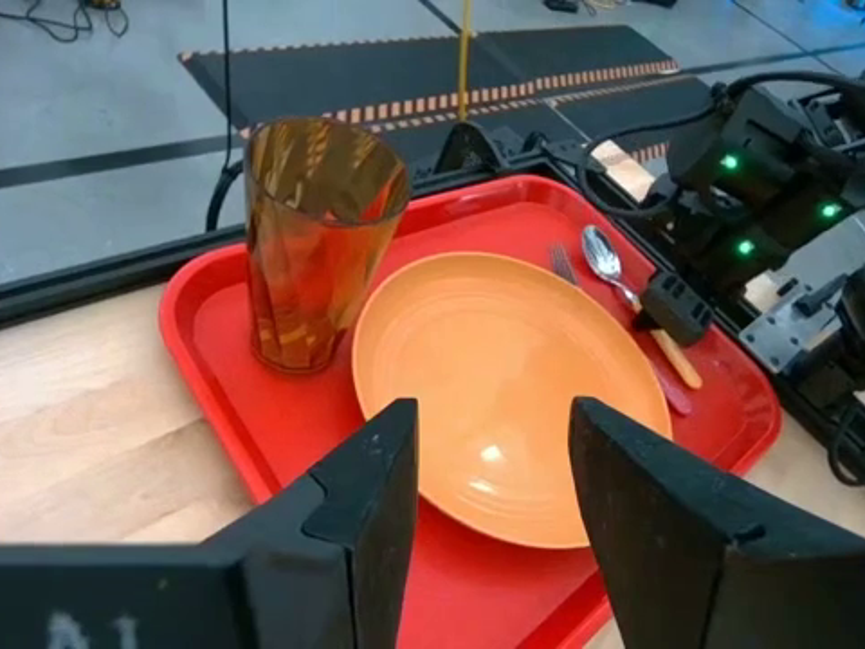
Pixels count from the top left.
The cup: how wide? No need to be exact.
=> approximately 78 mm
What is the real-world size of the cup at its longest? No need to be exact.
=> approximately 157 mm
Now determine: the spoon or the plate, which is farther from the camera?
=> the spoon
